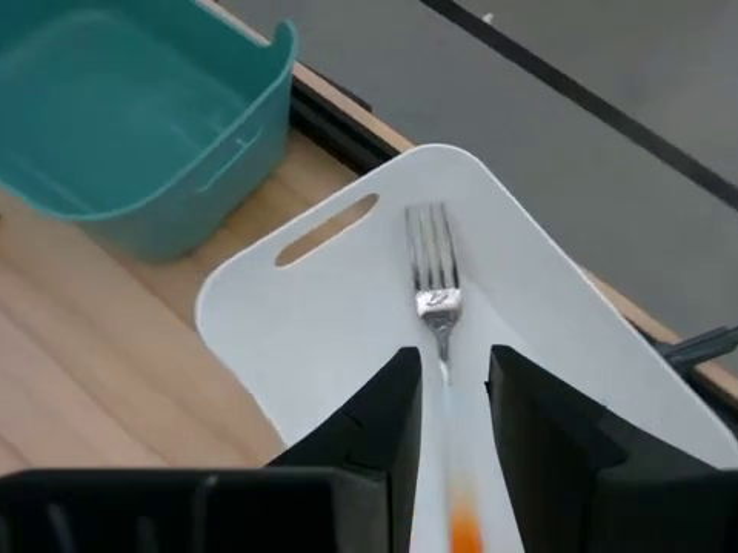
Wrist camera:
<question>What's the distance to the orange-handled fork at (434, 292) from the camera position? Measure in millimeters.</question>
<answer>Somewhere near 264 millimeters.</answer>
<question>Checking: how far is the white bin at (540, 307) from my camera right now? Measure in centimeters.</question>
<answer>It's roughly 24.6 centimeters from the lens.</answer>
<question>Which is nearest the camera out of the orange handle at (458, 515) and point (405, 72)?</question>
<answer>Going with the orange handle at (458, 515).</answer>
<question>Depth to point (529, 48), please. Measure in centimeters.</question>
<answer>143.1 centimeters, roughly.</answer>
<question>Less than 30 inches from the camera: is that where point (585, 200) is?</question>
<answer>nope</answer>
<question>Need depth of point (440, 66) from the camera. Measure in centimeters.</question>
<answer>The depth is 139.0 centimeters.</answer>
